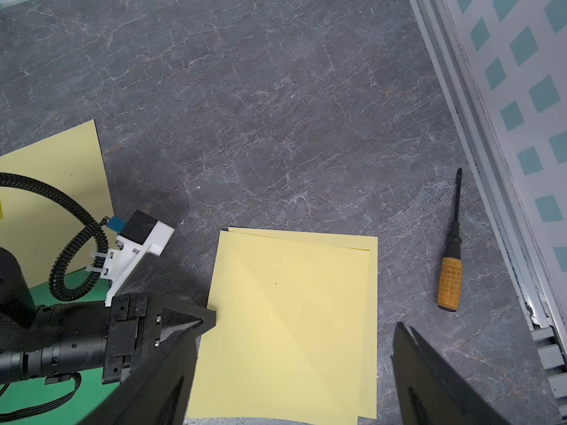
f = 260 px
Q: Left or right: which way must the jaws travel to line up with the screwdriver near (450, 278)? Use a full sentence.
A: To center on the screwdriver near (450, 278), the arm must translate right.
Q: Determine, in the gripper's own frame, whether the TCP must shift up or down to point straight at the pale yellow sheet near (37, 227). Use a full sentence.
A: For pointing at the pale yellow sheet near (37, 227), the required vertical shift in the gripper's frame is down.
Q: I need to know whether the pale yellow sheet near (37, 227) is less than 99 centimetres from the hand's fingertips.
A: yes
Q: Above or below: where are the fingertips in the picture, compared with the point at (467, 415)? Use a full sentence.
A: The fingertips appear above the point at (467, 415) in the picture.
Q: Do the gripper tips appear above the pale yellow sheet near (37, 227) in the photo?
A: No.
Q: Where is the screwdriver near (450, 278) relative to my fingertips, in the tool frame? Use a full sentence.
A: In the end effector's own frame, reaching the screwdriver near (450, 278) takes a move of 18.2 centimetres right, 11.5 centimetres down and 16.9 centimetres forward.
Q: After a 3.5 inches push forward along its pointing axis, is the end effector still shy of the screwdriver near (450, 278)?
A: yes
